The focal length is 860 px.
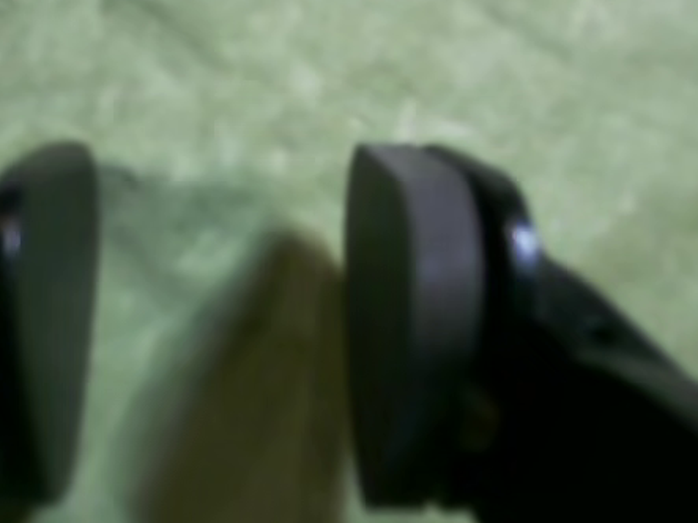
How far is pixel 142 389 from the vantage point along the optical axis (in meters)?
0.131

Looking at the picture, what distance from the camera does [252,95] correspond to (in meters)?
0.144

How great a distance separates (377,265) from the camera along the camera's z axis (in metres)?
0.102

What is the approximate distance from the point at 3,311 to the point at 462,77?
0.337ft

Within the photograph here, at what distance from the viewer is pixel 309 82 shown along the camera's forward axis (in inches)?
5.84

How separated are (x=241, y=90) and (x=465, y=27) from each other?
46 mm

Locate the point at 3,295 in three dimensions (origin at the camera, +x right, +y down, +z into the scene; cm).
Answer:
(-3.4, 0.3, 8.2)

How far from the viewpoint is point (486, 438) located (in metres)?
0.093

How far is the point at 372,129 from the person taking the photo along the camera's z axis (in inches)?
5.95

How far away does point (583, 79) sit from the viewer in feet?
0.556

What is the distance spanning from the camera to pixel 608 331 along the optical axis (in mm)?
88

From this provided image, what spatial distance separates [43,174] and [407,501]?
5.5 centimetres

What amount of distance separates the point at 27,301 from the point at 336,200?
69mm

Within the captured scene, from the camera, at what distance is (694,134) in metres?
0.176

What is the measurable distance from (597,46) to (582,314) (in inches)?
3.85

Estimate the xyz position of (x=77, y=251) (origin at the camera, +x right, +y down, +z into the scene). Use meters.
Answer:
(-0.034, -0.001, 0.102)

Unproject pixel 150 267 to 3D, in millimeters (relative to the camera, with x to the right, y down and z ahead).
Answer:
(-32, 1, 135)
